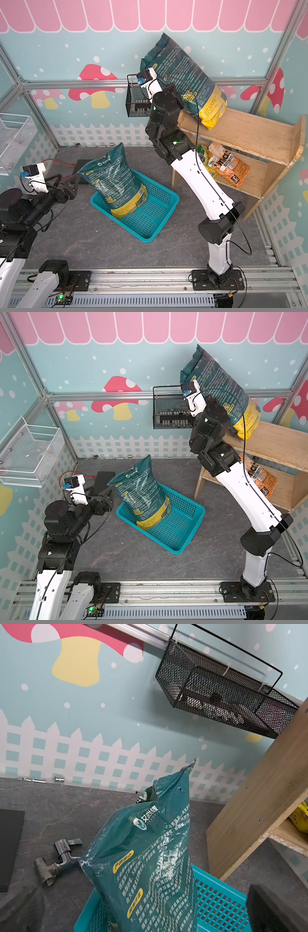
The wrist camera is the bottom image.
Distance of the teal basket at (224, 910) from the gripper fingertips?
43.4 centimetres

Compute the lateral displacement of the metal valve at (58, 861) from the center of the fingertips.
17.4 centimetres to the left

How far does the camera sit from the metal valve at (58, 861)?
44.9 centimetres

